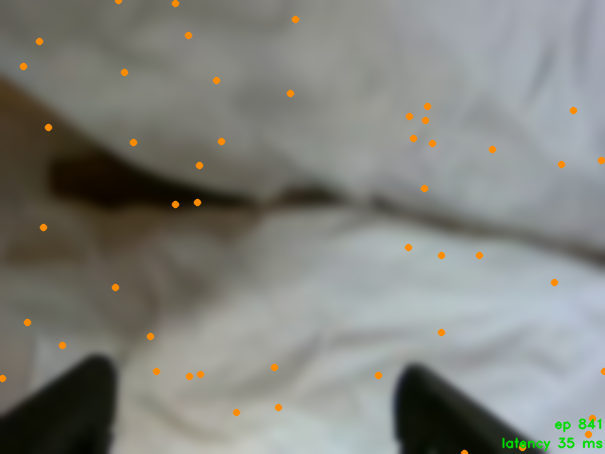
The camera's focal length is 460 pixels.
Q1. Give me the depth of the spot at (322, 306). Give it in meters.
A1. approx. 0.210 m

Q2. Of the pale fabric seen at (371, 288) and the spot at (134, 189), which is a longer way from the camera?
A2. the pale fabric seen at (371, 288)

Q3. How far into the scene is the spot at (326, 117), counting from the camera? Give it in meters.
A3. approx. 0.176 m

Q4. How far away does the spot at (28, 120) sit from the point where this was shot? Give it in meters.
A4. approx. 0.150 m

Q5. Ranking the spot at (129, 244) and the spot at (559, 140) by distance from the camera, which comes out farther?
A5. the spot at (559, 140)

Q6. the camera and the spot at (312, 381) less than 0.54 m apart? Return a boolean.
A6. true

